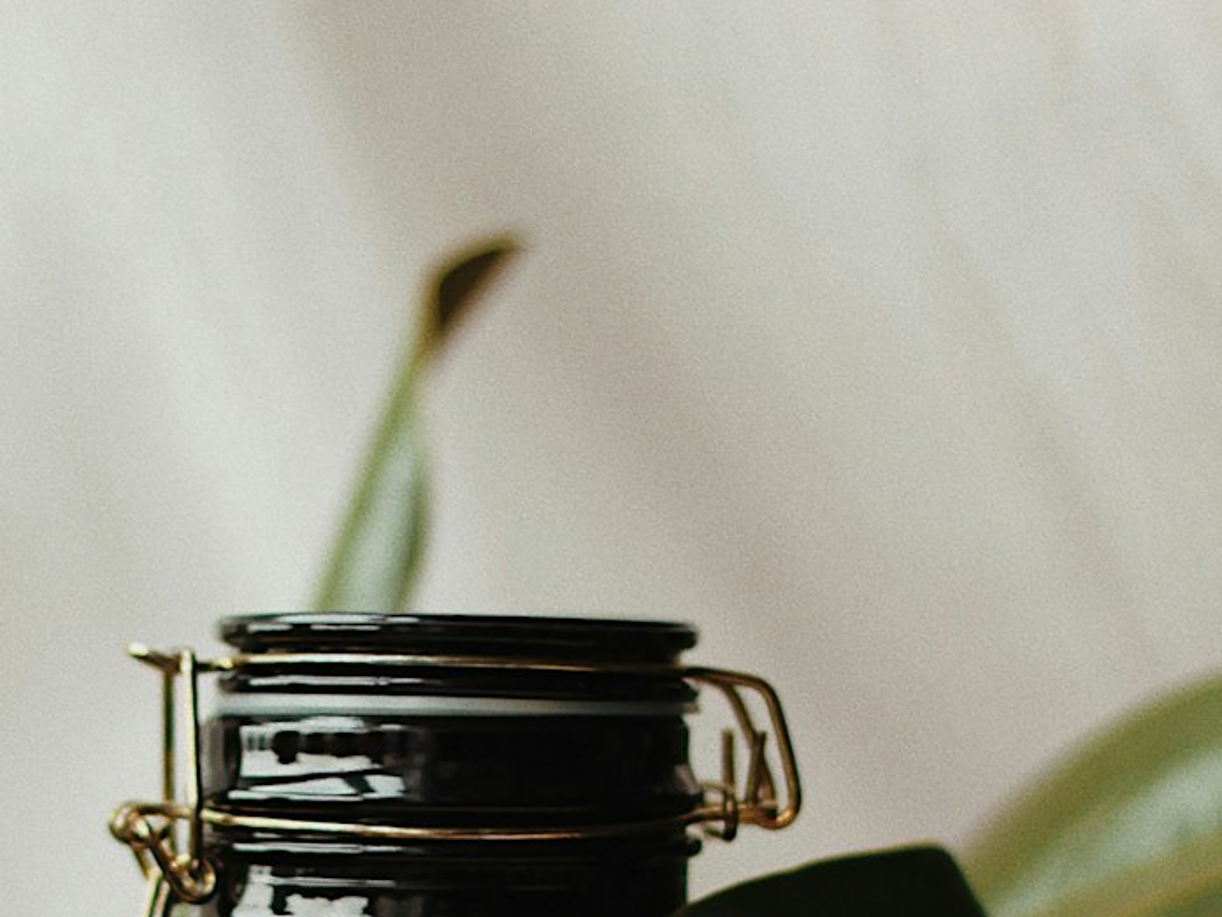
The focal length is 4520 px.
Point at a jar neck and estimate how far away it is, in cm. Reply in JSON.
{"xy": [443, 880], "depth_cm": 73.2}
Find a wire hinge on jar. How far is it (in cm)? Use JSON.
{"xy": [195, 819], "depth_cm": 77.2}
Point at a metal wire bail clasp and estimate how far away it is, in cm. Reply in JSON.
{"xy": [158, 859], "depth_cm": 77.6}
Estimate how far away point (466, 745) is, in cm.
73.5
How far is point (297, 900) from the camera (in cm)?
74.8
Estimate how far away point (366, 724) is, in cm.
73.9
